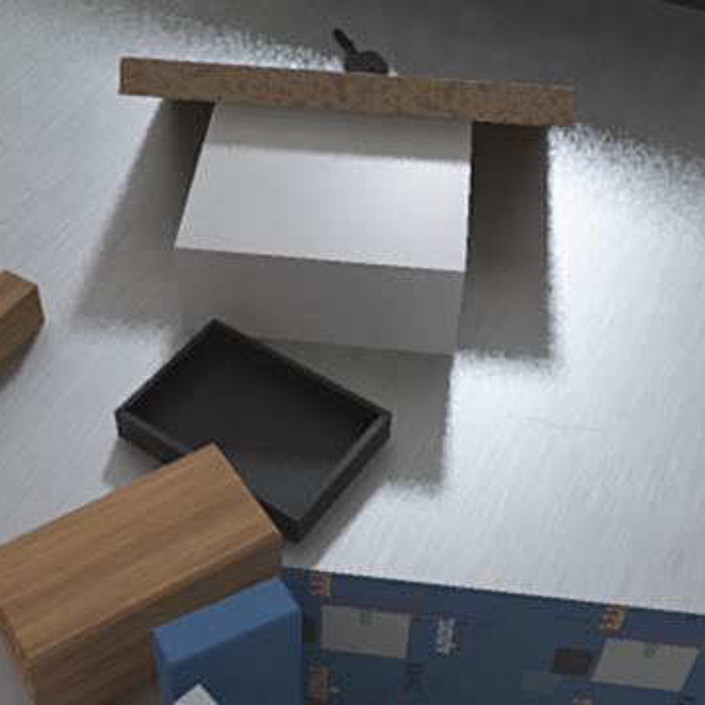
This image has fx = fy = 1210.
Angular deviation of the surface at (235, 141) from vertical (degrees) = 90
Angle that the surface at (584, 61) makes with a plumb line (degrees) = 90
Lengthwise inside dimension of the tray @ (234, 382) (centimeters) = 7
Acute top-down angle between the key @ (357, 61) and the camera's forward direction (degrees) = 28
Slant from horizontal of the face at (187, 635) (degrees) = 0
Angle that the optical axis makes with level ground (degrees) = 47
